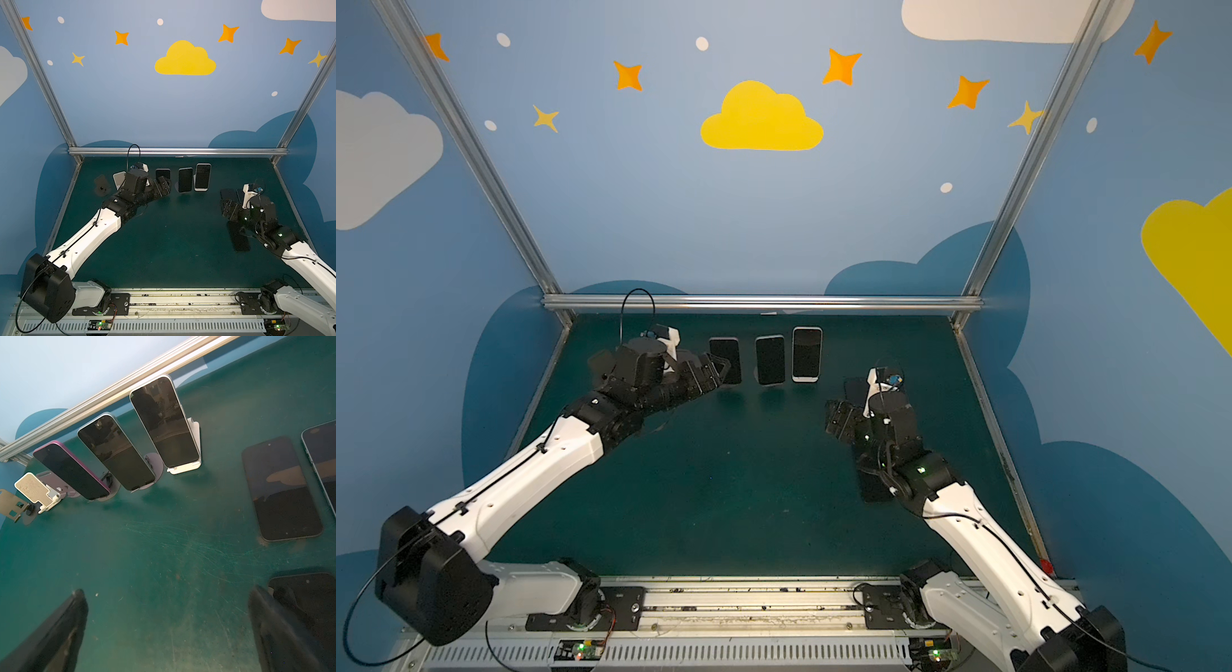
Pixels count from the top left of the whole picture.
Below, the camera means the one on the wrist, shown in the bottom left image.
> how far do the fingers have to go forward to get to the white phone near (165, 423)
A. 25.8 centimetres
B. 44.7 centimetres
A
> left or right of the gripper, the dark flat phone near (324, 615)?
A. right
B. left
A
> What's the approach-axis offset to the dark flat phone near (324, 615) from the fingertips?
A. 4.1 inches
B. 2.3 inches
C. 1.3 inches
B
